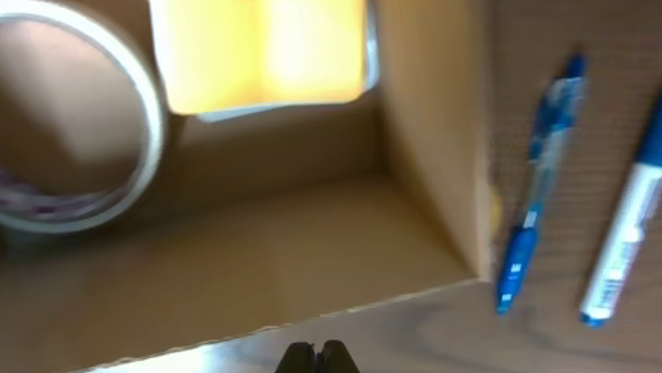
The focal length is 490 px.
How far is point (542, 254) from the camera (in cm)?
27.5
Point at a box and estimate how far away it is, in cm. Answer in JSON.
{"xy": [311, 216], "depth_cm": 20.8}
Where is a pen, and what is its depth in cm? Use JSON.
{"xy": [563, 95], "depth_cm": 23.0}
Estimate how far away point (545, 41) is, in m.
0.225
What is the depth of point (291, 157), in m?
0.229
